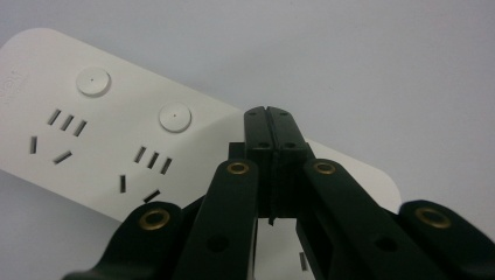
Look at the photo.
1. the round button at <175, 117> broader than 1 inch
No
2. How far away from the viewer does the strip at <105, 145> sit, in inches?
4 inches
